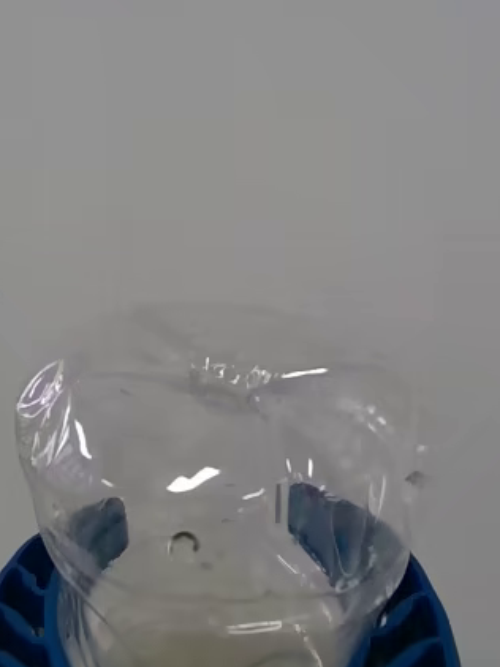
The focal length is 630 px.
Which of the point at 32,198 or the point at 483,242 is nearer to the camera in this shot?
the point at 483,242

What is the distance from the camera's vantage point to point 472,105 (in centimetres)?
28.3

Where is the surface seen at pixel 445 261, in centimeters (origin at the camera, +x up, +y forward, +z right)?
(3.4, 30.3, 9.2)

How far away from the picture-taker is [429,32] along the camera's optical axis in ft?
0.94

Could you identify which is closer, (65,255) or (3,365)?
(65,255)

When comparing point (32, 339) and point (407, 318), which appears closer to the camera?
point (407, 318)

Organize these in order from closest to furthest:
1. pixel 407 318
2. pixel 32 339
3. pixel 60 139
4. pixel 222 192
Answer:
pixel 407 318
pixel 222 192
pixel 60 139
pixel 32 339

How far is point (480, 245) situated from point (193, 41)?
0.642ft

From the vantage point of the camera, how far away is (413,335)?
0.32m

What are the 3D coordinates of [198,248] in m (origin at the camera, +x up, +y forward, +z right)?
(0.051, 0.375, -0.031)

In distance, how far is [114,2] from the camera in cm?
36.8

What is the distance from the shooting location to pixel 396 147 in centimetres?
30.5

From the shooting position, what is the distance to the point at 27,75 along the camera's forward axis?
0.40 metres

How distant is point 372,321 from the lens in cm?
32.7

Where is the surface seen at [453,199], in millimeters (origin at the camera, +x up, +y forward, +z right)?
(62, 295, 94)

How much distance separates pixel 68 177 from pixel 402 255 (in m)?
0.23

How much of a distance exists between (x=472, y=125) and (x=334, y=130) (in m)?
0.07

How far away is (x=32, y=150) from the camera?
417mm

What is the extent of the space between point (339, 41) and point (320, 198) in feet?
0.25

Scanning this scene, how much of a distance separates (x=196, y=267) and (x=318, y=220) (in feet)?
0.28

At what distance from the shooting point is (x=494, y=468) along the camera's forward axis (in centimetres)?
30.6

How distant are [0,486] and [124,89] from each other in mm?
346

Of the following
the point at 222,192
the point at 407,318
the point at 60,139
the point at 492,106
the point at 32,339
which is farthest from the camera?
the point at 32,339
